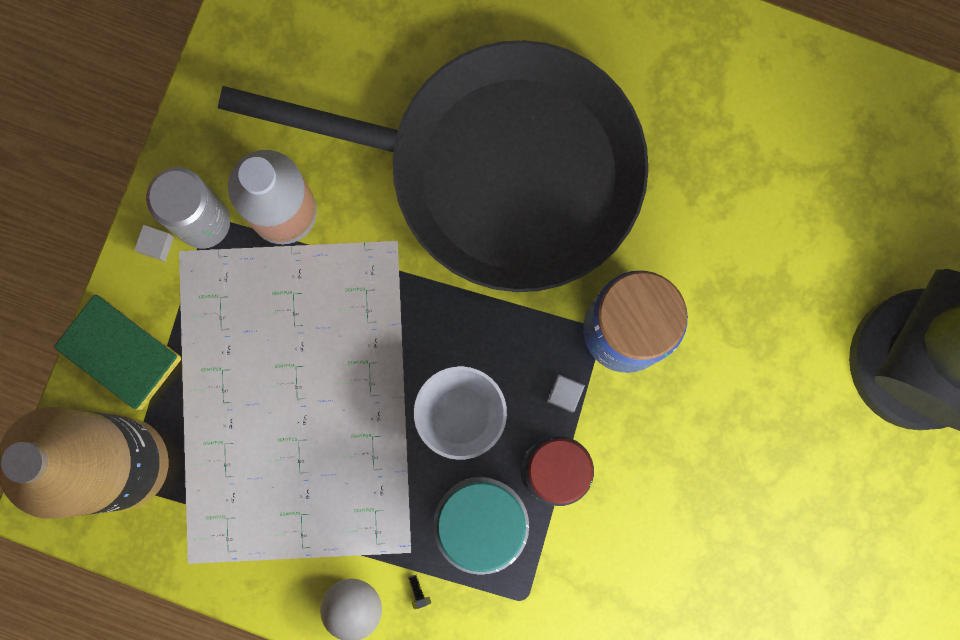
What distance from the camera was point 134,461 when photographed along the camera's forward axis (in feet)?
4.082

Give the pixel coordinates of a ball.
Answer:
(351, 609)

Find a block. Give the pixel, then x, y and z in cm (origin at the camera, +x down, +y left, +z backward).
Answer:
(565, 393), at (6.9, -8.0, -136.6)

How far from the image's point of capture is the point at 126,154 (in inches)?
81.41

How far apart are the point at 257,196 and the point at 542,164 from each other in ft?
0.982

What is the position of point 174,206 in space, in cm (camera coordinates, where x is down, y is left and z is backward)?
(-9.9, 26.6, -127.3)

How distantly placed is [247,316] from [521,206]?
28.3 centimetres

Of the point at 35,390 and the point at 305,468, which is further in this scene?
the point at 35,390

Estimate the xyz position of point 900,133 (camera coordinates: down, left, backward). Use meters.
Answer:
(-0.181, -0.408, -1.421)

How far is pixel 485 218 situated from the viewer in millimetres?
1406

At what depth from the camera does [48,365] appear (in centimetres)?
203.7

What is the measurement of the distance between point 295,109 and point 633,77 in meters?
0.330

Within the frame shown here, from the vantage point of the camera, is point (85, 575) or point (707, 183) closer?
point (707, 183)

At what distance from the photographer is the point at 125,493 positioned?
124.7 cm

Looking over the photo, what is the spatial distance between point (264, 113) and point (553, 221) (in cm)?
29.2

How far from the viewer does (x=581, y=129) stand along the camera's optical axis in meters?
1.415

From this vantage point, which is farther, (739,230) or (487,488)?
(739,230)

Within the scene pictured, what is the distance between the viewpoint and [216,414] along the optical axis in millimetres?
1389

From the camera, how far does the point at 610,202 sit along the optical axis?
140.8cm
